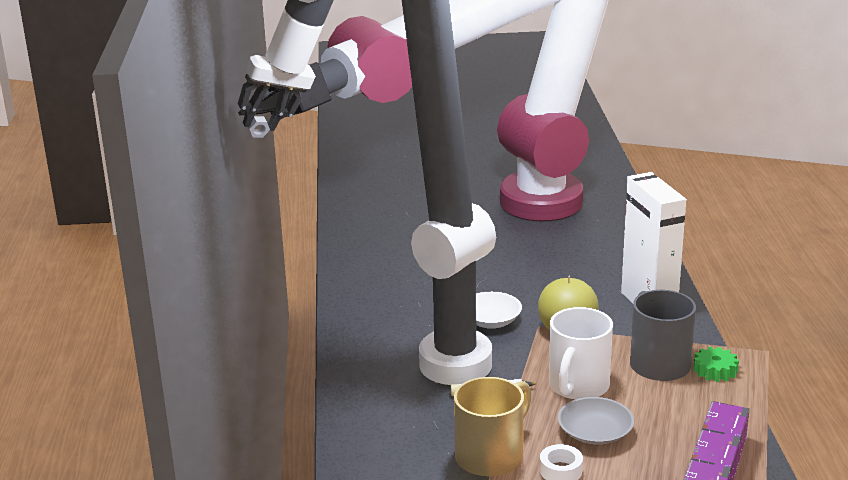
what depth is the mug at x=580, y=357 at
In cm, please.
It's roughly 155 centimetres from the lens.
How far into the scene is the box at x=652, y=236, counting from the camera (cm)?
It's roughly 169 centimetres from the lens.
How far into the scene is the surface at x=37, y=201, counting from the camera (cm)?
It's roughly 378 centimetres from the lens.
